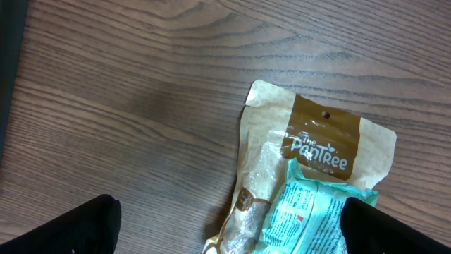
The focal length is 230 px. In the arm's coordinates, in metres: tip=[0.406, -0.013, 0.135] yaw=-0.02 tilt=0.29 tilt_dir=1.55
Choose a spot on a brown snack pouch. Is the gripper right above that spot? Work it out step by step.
Brown snack pouch: pixel (292, 128)
Where the gripper would land: (225, 137)
Error right in the picture ≈ 0.061 m
Error up in the picture ≈ 0.014 m
Picture right, in the arm's axes = (cos(yaw), sin(yaw)) = (cos(-0.02), sin(-0.02)) = (1.000, -0.020)
Picture up, in the arm's axes = (-sin(yaw), cos(yaw)) = (0.020, 1.000)
Move = error right × picture right + error up × picture up = 0.061 × (1.000, -0.020) + 0.014 × (0.020, 1.000) = (0.061, 0.013) m
Target = tip + move = (0.406, -0.013) + (0.061, 0.013) = (0.467, 0.000) m
Distance to move = √(0.061² + 0.013²) = 0.062 m
Lined up (within 0.02 m)? 0.062 ≥ 0.02, so no
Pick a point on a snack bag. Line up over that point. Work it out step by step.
Snack bag: pixel (301, 230)
Where the gripper would land: (225, 137)
Error right in the picture ≈ 0.066 m
Error up in the picture ≈ -0.071 m
Picture right, in the arm's axes = (cos(yaw), sin(yaw)) = (cos(-0.02), sin(-0.02)) = (1.000, -0.020)
Picture up, in the arm's axes = (-sin(yaw), cos(yaw)) = (0.020, 1.000)
Move = error right × picture right + error up × picture up = 0.066 × (1.000, -0.020) + (-0.071) × (0.020, 1.000) = (0.065, -0.072) m
Target = tip + move = (0.406, -0.013) + (0.065, -0.072) = (0.471, -0.085) m
Distance to move = √(0.065² + (-0.072)²) = 0.097 m
Lined up to begin with (within 0.02 m)? 0.097 ≥ 0.02, so no
